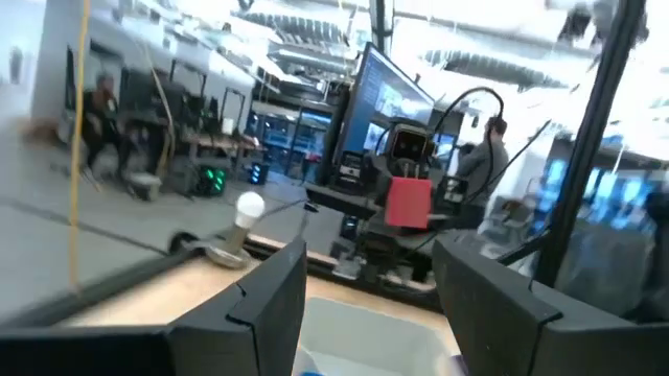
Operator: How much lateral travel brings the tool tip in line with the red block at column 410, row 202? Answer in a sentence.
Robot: The TCP must translate sideways to align with the red block at column 410, row 202, by 0.073 m right.
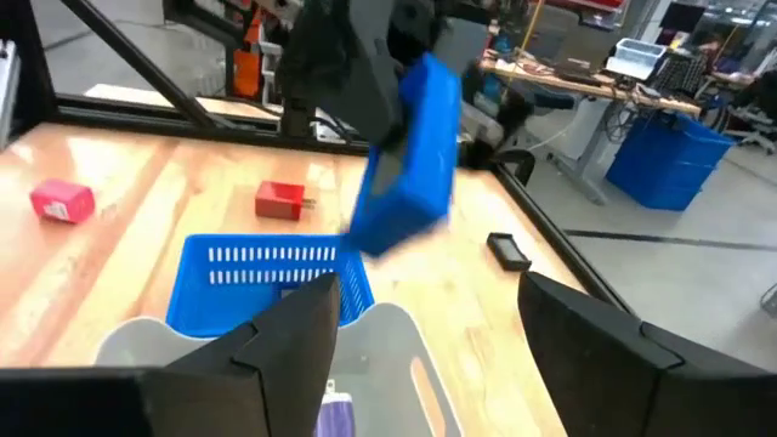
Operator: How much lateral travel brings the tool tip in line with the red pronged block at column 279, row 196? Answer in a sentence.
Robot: The TCP must translate sideways to align with the red pronged block at column 279, row 196, by 0.144 m left.
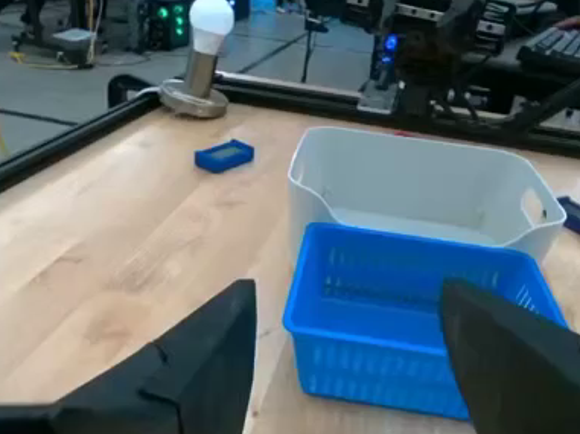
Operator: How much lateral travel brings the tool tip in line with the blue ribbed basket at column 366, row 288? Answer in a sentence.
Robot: The TCP must translate sideways to align with the blue ribbed basket at column 366, row 288, by 0.035 m right.
